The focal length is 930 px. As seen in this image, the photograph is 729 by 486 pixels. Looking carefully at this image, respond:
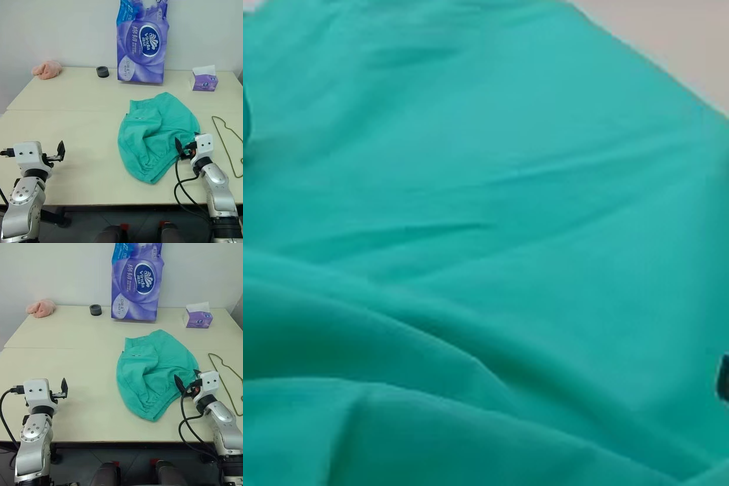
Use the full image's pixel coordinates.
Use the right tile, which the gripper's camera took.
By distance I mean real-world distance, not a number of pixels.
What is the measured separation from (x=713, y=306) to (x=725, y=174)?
0.151 feet

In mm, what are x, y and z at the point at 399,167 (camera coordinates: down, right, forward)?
(-20, -24, 253)

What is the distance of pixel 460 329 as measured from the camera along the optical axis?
17.3cm

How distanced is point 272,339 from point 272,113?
15.2 centimetres

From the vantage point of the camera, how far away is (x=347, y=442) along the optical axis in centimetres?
13.2

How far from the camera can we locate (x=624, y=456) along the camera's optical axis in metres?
0.148

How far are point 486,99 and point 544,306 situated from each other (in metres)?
0.108

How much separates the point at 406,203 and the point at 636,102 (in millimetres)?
70

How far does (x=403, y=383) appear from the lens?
0.151 metres

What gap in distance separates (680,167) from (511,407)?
93 millimetres

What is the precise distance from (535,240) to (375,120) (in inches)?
3.43

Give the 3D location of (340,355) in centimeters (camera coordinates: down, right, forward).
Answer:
(1.8, -2.3, 14.8)

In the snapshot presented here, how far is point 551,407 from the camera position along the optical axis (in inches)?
6.35

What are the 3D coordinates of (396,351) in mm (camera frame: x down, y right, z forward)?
(18, -15, 153)

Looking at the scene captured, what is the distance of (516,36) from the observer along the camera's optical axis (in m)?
0.322

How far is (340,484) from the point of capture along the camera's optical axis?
0.416 feet

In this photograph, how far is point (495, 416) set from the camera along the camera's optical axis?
145 mm

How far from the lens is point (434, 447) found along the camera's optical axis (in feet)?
0.452
